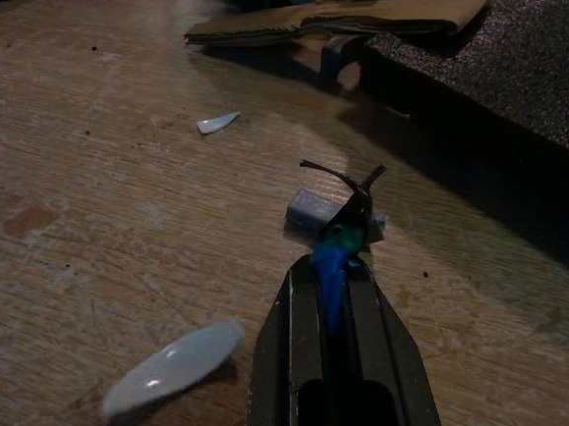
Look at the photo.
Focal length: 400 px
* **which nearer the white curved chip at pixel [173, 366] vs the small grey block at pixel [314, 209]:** white curved chip
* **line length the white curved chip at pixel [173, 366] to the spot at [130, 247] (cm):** 4.6
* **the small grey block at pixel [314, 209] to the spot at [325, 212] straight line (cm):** 0.4
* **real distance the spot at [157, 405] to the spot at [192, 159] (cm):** 9.0
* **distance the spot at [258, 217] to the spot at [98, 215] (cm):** 5.6
